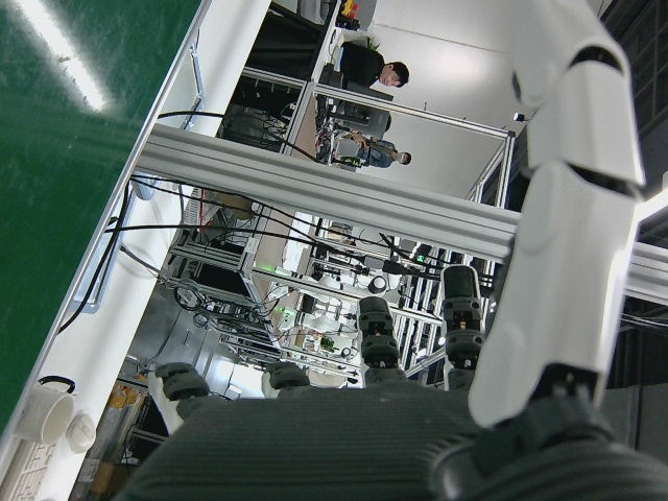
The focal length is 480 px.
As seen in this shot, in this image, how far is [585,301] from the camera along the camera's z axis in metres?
0.09

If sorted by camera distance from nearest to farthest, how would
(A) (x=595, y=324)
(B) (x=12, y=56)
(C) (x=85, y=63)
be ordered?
(A) (x=595, y=324) → (B) (x=12, y=56) → (C) (x=85, y=63)

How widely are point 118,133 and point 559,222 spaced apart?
1.323ft

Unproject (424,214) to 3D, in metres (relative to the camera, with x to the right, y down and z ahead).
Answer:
(0.105, -0.047, 0.572)

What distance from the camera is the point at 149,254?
47.60 inches

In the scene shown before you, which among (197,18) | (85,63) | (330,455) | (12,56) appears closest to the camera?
(330,455)

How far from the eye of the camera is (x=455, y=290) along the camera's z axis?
268 mm

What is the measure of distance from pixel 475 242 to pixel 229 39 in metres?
1.09

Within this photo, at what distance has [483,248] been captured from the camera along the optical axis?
0.57 metres

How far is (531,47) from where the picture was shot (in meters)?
0.15

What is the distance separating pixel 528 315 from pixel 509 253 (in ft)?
0.06

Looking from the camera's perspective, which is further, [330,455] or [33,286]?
[33,286]

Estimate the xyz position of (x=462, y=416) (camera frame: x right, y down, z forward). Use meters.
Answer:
(0.029, 0.036, 0.108)

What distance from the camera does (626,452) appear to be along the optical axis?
0.260ft

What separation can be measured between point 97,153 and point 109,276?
25.19 inches

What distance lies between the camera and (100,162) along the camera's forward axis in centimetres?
39.7

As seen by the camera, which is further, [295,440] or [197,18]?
[197,18]

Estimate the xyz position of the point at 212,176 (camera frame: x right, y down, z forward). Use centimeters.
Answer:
(-15.2, -9.5, 59.7)

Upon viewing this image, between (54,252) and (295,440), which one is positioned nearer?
(295,440)

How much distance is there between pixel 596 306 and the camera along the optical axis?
0.301ft

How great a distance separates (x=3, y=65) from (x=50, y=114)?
54 mm

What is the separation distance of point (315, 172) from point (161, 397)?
0.40 metres

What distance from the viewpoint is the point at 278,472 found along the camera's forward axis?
112mm
